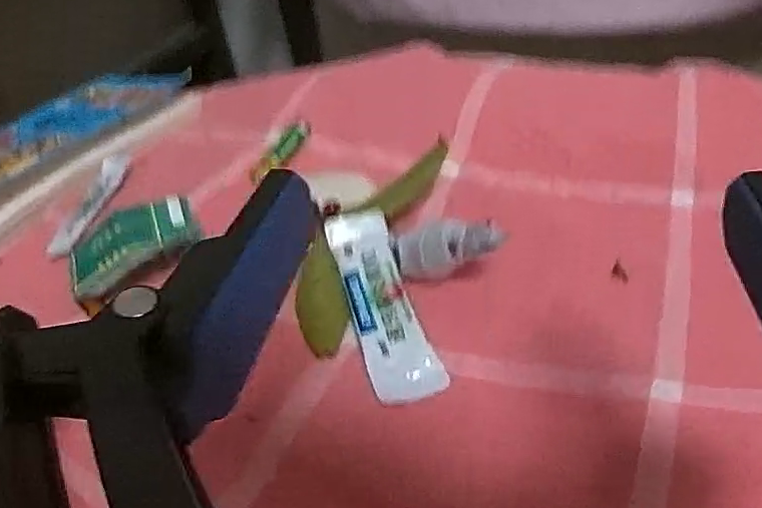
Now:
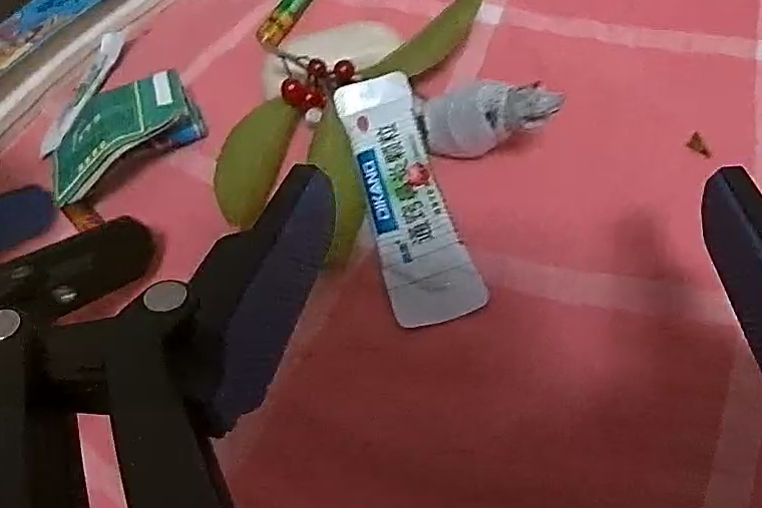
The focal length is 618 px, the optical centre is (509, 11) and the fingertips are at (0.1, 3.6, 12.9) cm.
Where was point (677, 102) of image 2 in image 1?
[603, 239]
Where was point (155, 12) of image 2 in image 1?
[153, 145]
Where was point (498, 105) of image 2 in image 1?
[458, 237]
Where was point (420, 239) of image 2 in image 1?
[395, 338]
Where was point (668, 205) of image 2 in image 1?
[596, 317]
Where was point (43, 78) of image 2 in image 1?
[48, 189]
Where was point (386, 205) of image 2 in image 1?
[367, 312]
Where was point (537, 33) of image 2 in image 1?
[490, 185]
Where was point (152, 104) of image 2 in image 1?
[167, 223]
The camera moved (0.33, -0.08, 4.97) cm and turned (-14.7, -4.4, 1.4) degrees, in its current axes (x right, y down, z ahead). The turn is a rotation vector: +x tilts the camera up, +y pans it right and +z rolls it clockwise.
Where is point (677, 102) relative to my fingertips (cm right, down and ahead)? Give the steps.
Same point in image 1: (603, 239)
Lens distortion: too large to triangulate
Depth by eye ≈ 18.8 cm
Right of the camera ≈ 5.3 cm
Down from the camera ≈ 2.9 cm
From the fingertips = (right, down, depth) - fingertips = (5.3, 2.9, 18.8) - (0.1, 3.6, 12.9) = (5.2, -0.7, 5.9) cm
Between the fingers? no
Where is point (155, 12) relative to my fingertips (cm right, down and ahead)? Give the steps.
Same point in image 1: (153, 145)
Lens distortion: too large to triangulate
Depth by eye ≈ 29.0 cm
Right of the camera ≈ -18.8 cm
Down from the camera ≈ 0.1 cm
From the fingertips = (right, down, depth) - fingertips = (-18.8, 0.1, 29.0) - (0.1, 3.6, 12.9) = (-18.9, -3.5, 16.1) cm
Between the fingers? no
